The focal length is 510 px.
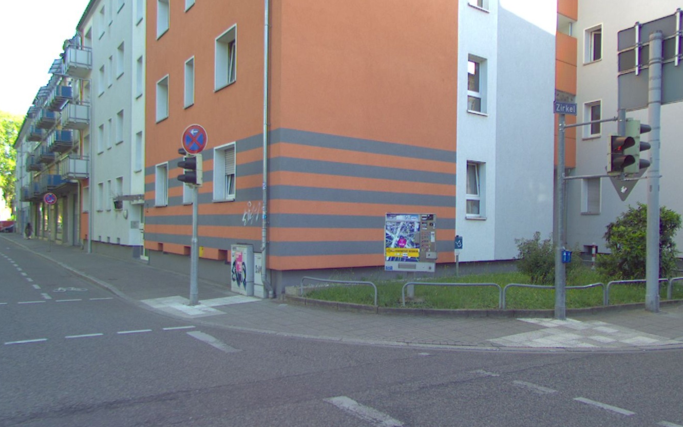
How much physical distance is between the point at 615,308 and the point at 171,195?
12.2 metres

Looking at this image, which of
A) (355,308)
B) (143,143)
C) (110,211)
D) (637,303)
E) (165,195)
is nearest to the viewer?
(355,308)

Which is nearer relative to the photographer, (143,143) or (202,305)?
(202,305)

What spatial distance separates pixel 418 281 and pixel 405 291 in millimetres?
1594

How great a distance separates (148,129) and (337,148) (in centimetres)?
954

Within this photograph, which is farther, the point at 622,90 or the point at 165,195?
the point at 165,195

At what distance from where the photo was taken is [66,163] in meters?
25.6

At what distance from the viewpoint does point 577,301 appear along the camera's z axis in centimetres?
907

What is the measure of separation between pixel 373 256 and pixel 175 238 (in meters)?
6.84

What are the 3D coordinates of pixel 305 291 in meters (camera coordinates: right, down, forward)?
(-0.74, 1.52, 10.31)

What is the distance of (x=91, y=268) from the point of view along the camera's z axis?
1631 centimetres

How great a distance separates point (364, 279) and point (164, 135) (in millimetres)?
8927

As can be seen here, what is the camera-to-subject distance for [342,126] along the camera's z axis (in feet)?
37.2

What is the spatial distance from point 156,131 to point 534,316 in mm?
13291

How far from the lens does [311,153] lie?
10.8 metres

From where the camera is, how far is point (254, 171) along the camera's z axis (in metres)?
11.3

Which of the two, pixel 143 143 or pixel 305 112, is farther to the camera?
pixel 143 143

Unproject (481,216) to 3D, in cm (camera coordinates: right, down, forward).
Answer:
(379, 9, 1418)

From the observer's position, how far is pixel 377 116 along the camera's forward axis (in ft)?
39.2

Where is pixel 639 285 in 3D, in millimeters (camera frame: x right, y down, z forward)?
(6269, 1465, 11196)

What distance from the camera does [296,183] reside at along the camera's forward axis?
34.8 feet

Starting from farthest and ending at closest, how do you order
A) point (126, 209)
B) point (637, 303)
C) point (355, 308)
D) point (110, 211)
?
point (110, 211)
point (126, 209)
point (637, 303)
point (355, 308)

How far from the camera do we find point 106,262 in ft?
60.7
